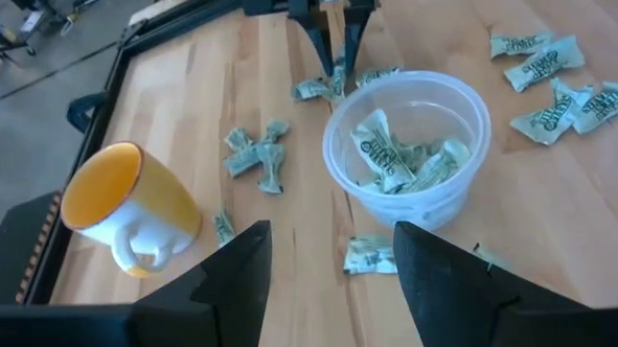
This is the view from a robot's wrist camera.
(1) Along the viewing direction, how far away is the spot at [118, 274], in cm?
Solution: 35.9 cm
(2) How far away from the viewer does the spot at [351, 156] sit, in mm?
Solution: 254 mm
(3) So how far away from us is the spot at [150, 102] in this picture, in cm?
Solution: 52.1 cm
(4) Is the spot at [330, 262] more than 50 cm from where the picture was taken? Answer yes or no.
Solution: no
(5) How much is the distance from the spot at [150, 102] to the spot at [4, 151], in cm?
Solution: 293.8 cm
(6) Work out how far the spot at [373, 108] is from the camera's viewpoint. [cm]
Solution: 25.9 cm
